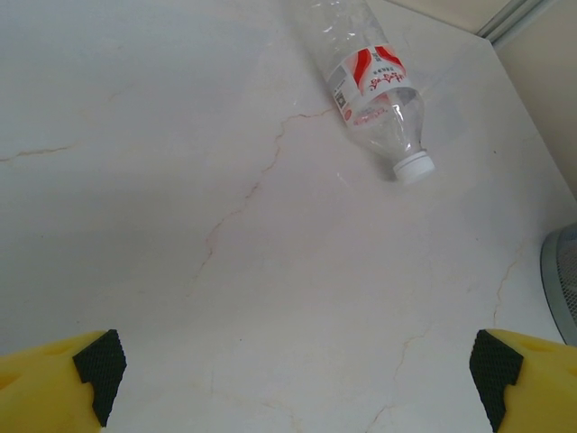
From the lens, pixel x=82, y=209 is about 20.3 cm away.
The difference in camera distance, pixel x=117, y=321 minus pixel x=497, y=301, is -14.9 cm.
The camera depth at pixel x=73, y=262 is 19.0 cm.
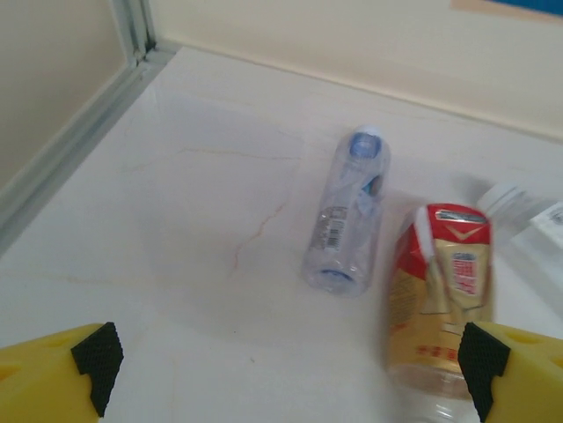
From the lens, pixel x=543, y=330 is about 29.3 cm away.
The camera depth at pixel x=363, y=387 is 25.1 cm.
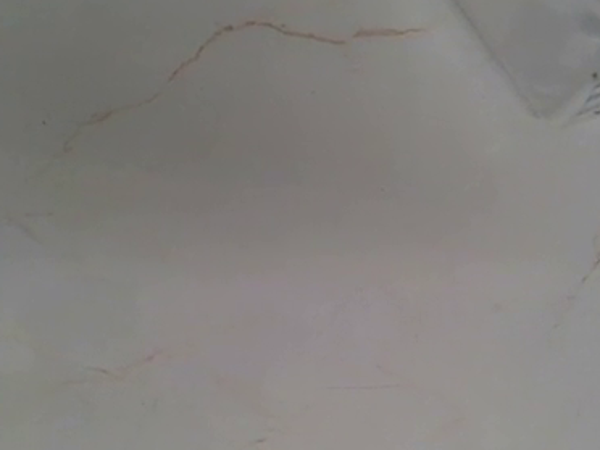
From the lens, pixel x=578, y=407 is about 22.8 cm away.
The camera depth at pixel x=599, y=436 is 23.0 cm.
